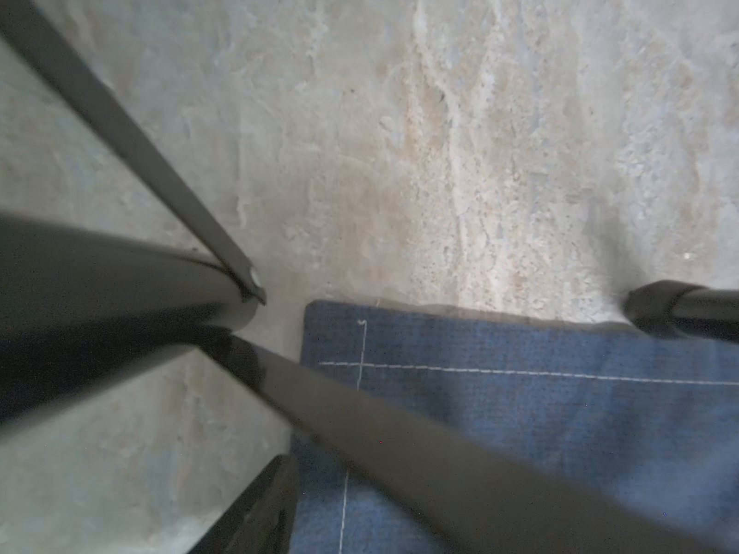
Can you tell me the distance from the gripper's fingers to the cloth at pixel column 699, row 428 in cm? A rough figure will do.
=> Approximately 12 cm.
